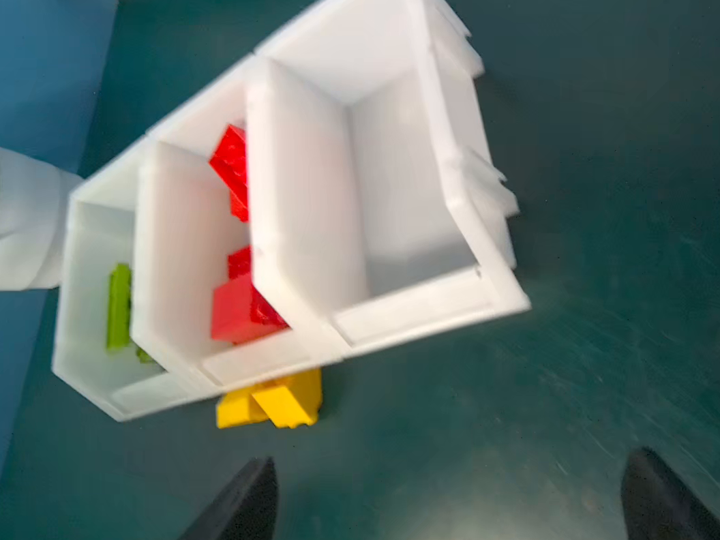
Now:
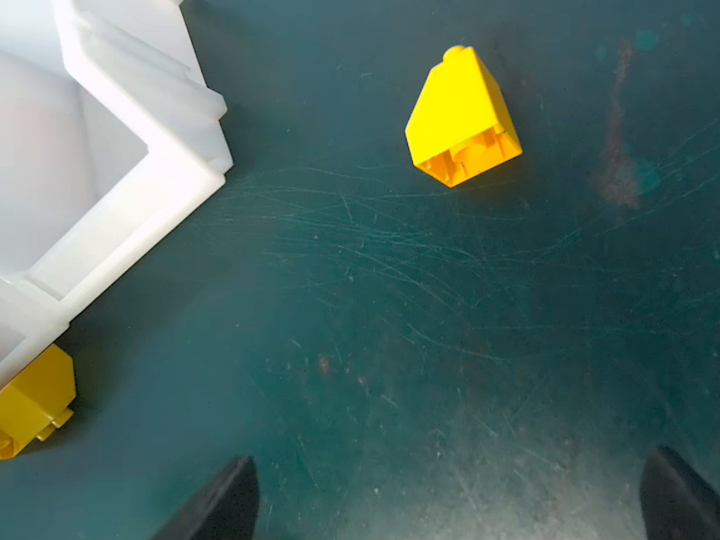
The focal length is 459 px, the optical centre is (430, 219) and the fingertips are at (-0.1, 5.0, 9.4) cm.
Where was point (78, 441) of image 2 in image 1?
[317, 438]
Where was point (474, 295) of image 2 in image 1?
out of view
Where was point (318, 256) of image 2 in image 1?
[599, 398]
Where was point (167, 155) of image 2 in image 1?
[493, 278]
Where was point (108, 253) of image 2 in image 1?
[405, 328]
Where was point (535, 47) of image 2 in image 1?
out of view
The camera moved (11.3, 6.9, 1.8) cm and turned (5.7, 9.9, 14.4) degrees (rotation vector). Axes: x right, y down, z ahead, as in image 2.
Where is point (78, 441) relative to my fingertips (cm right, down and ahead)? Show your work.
In image 1: (317, 438)
Lens distortion: small
Corrected for the turn = (317, 438) rotated by (-5.7, -9.9, -14.4) degrees = (292, 545)
Disparity in x = 292 − 78 = 214 px
Pixels from centre = 292 − 430 = -138 px
Depth = (focal length × move right − pixels from centre × move ahead) / disparity = (459 × 11.3 − (-138) × 1.8) / 214 = (5186.7 − (-248.4)) / 214 = 5435.1 / 214 = 25.4 cm
Right of the camera ≈ -19.6 cm
Down from the camera ≈ 11.6 cm
From the fingertips = (right, down, depth) − fingertips = (-19.6, 11.6, 25.4) − (-0.1, 5.0, 9.4) = (-19.5, 6.6, 16.0) cm
Would closing now pinch that exact spot? no
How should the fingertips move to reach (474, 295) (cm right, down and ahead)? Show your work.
In image 1: out of view, so can't triangulate
Depth ≈ 17.0 cm
Right of the camera ≈ 1.6 cm
Down from the camera ≈ 2.6 cm
From the fingertips = (right, down, depth) − fingertips = (1.6, 2.6, 17.0) − (-0.1, 5.0, 9.4) = (1.7, -2.4, 7.6) cm
Would closing now pinch that exact spot? no
